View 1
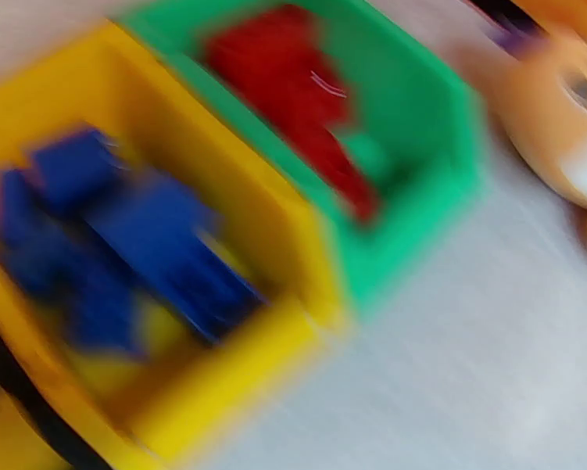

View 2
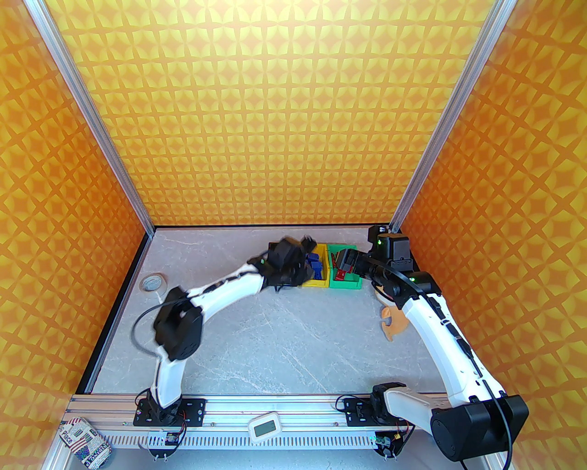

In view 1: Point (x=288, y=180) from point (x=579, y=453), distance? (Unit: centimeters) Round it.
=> 25 centimeters
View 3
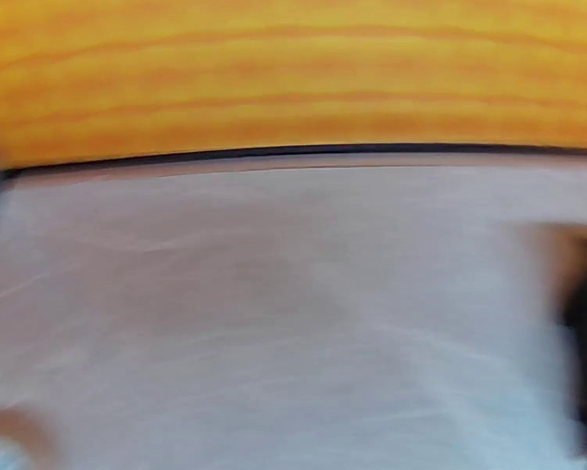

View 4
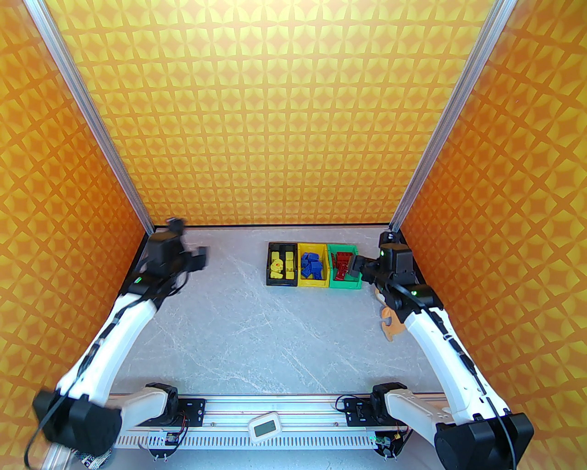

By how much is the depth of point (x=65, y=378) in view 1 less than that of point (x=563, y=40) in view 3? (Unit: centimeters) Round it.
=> 30 centimeters
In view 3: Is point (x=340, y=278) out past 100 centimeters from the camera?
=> No
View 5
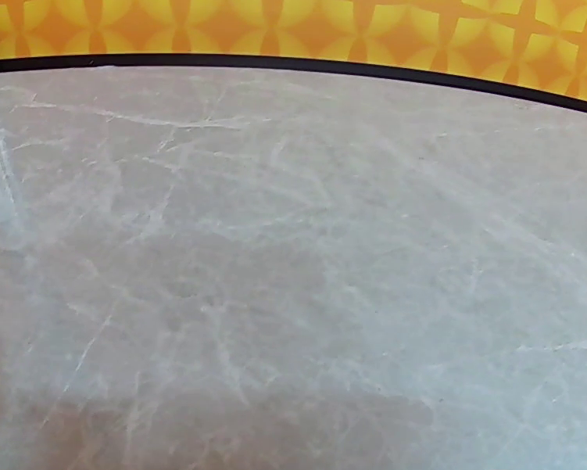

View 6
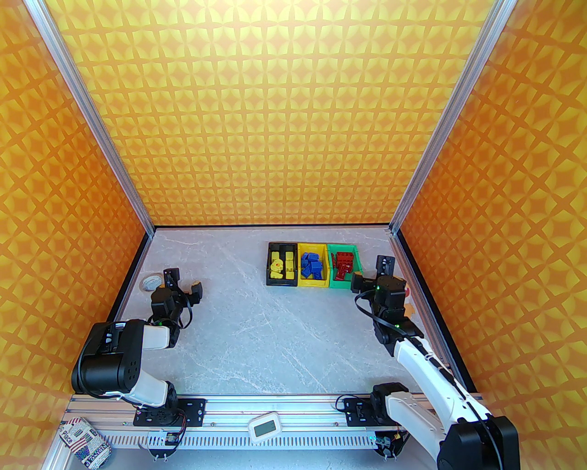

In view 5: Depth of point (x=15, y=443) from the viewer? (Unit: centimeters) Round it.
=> 17 centimeters
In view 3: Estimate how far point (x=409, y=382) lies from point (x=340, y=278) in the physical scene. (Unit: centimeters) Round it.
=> 11 centimeters
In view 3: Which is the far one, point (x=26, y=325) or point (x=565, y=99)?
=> Point (x=565, y=99)
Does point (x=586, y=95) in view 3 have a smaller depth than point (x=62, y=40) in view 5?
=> No
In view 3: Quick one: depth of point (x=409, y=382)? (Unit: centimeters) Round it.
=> 40 centimeters
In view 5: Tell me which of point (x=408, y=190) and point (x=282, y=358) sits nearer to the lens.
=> Point (x=282, y=358)
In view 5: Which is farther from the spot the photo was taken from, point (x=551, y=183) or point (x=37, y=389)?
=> Point (x=551, y=183)
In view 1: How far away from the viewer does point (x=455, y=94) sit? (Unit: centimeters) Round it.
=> 26 centimeters
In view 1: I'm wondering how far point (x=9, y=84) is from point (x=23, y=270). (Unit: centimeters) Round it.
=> 8 centimeters
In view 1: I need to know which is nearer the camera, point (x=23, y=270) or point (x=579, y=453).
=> Point (x=23, y=270)
